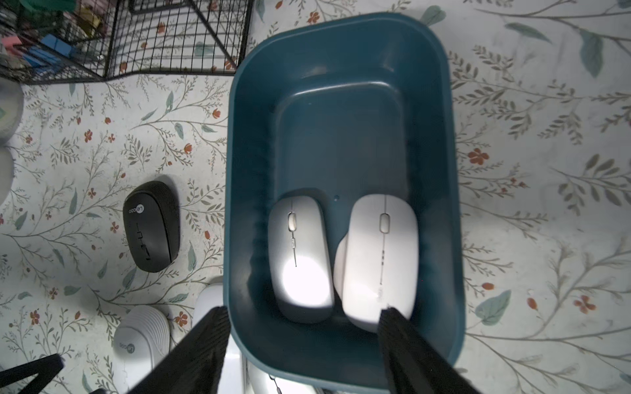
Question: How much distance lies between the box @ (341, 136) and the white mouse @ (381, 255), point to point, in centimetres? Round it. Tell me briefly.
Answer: They're about 11cm apart.

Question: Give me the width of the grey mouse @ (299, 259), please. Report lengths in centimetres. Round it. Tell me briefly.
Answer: The grey mouse @ (299, 259): about 6cm.

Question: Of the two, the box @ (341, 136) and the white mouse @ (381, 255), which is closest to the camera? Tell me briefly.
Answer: It's the white mouse.

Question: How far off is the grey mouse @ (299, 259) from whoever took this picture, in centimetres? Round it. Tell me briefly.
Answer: The grey mouse @ (299, 259) sits about 20cm away.

